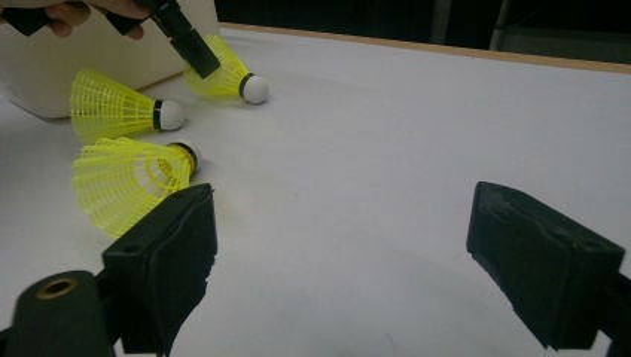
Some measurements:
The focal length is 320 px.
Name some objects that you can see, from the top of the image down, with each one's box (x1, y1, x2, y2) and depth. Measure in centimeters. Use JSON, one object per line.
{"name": "white plastic container", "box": [0, 0, 219, 119], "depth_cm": 29.5}
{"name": "yellow shuttlecock", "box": [183, 36, 269, 104], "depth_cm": 32.6}
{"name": "yellow shuttlecock", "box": [70, 68, 183, 144], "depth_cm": 26.7}
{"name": "yellow shuttlecock", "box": [71, 137, 201, 238], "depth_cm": 19.1}

